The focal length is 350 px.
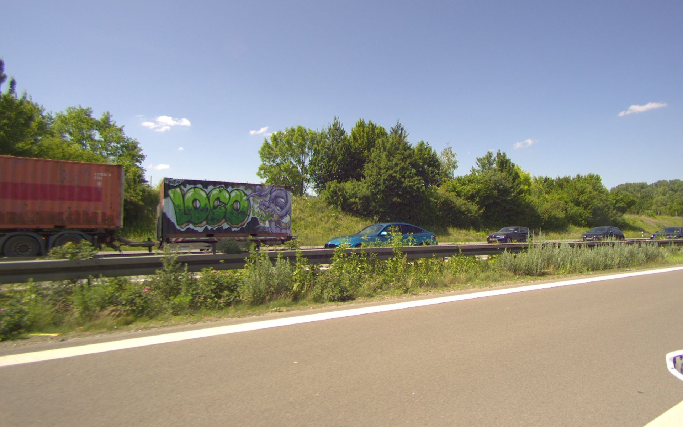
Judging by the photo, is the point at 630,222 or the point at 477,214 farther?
the point at 630,222

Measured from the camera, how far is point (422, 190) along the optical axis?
129ft

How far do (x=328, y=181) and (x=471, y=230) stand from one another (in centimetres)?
1725

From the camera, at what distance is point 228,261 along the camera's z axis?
6458mm

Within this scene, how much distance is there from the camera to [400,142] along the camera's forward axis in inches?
1539

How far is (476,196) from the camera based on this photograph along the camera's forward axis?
43.5 metres

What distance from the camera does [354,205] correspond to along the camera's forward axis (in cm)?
3655

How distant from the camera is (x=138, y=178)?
590 inches

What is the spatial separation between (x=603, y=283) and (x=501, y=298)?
12.0 ft

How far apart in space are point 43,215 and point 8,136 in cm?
1293

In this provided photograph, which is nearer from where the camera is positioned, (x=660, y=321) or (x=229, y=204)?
(x=660, y=321)

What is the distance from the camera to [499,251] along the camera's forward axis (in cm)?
1120

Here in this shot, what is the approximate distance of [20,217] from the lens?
1303cm

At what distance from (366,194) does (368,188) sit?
2.60ft

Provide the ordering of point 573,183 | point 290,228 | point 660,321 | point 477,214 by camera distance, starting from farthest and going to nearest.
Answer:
point 573,183 > point 477,214 > point 290,228 > point 660,321

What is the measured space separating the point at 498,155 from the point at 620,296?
147 feet

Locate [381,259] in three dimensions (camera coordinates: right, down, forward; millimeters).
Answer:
(900, 1030, 8536)

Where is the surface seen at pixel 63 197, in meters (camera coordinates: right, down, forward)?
(-10.98, -0.71, 13.68)

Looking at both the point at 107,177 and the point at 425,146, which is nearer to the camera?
the point at 107,177

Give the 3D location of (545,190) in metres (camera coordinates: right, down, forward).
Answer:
(37.96, -4.56, 66.05)

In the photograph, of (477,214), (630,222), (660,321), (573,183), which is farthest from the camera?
(630,222)

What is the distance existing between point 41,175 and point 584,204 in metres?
66.5

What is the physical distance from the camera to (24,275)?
4.98m
